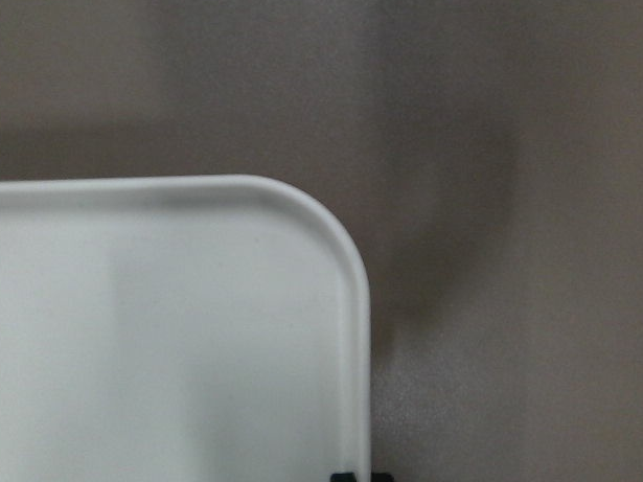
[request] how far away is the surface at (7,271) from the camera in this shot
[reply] Estimated at 17.0 centimeters.
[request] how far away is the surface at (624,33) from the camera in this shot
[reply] Estimated at 15.4 centimeters.
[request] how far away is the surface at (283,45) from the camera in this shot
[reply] Estimated at 15.8 centimeters.
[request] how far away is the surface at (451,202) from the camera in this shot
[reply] Estimated at 16.7 centimeters.
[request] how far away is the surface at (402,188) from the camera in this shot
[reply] Estimated at 16.6 centimeters.
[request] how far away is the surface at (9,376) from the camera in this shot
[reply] Estimated at 17.6 centimeters.
